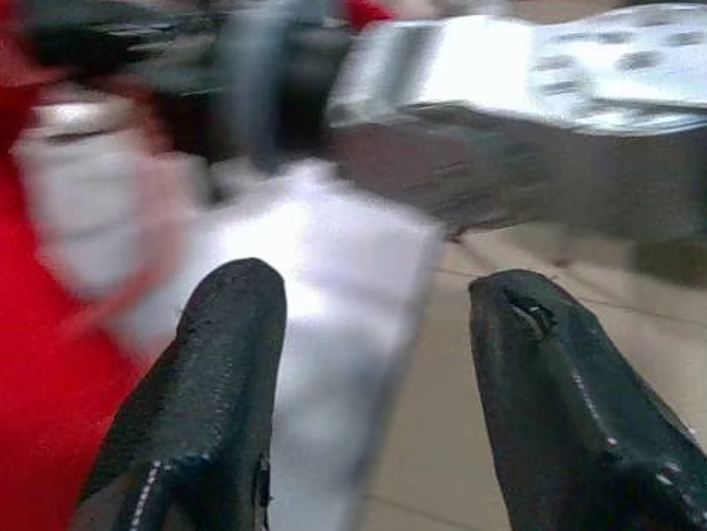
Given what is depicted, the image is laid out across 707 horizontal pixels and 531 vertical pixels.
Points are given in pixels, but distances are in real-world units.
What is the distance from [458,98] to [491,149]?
0.015 metres

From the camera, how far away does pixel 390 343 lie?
0.275 meters

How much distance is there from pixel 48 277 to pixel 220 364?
12.2 cm

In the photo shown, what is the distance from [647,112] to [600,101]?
0.010 m

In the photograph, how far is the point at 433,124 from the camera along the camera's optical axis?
15.6 centimetres

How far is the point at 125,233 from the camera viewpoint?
320 mm

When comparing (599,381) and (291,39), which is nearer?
(599,381)

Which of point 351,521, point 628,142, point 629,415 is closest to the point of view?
point 629,415

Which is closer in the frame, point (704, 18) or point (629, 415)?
point (629, 415)

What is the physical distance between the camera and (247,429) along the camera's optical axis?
6.4 centimetres

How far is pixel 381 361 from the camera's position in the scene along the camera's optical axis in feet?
0.877

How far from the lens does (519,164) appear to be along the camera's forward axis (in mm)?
154

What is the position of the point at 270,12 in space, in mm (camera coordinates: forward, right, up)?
(170, -24, 72)

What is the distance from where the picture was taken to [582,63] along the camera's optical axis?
5.92 inches

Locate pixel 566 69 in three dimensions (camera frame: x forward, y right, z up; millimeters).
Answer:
(151, 52, 48)

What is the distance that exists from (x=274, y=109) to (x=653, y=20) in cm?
10.2

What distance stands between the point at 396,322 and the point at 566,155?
15.1 centimetres

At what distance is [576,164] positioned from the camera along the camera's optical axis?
14.6 cm

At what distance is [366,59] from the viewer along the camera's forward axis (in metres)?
0.169

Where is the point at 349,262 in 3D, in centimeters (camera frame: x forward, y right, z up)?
(31.3, -0.2, 0.2)

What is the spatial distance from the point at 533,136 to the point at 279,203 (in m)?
0.217

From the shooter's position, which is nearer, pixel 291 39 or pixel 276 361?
pixel 276 361

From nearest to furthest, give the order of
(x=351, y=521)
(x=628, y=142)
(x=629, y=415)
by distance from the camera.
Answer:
1. (x=629, y=415)
2. (x=628, y=142)
3. (x=351, y=521)
